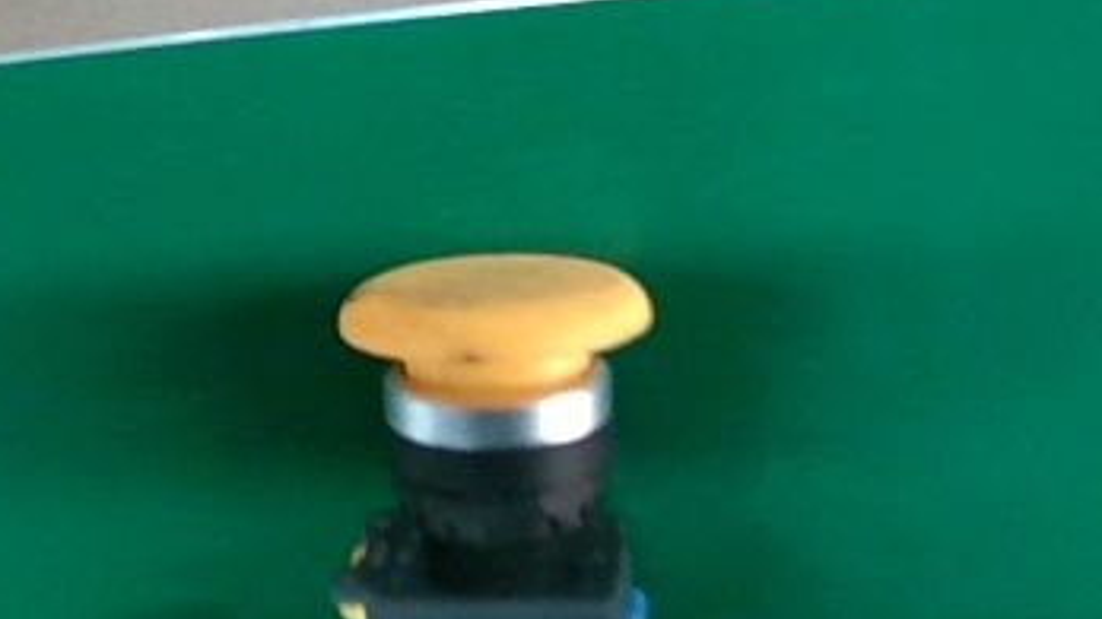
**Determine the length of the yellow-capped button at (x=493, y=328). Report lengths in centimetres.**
3.8

